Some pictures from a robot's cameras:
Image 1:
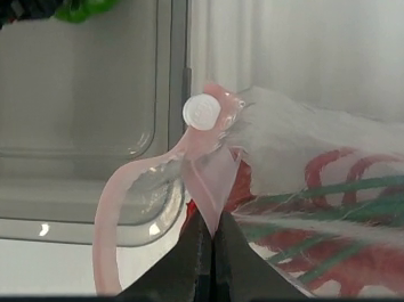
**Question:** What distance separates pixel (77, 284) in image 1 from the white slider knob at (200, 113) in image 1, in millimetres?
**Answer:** 307 mm.

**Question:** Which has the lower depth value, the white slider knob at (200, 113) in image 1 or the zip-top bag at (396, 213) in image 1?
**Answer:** The white slider knob.

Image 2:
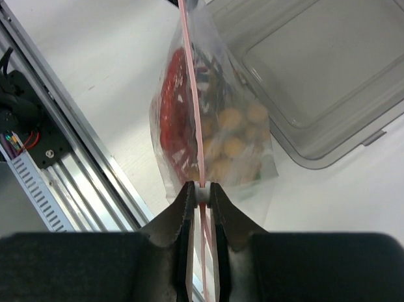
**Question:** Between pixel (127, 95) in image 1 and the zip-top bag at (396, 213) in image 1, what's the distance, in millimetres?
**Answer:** 249 mm.

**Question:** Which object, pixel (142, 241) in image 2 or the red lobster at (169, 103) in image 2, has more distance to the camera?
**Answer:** The red lobster at (169, 103) in image 2.

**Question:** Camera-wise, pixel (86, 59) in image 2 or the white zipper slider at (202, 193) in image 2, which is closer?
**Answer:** The white zipper slider at (202, 193) in image 2.

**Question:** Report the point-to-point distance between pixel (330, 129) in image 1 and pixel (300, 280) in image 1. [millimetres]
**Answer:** 120 mm.

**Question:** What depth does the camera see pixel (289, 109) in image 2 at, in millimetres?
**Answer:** 457 mm.

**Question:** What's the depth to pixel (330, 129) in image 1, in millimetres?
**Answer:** 354 mm.

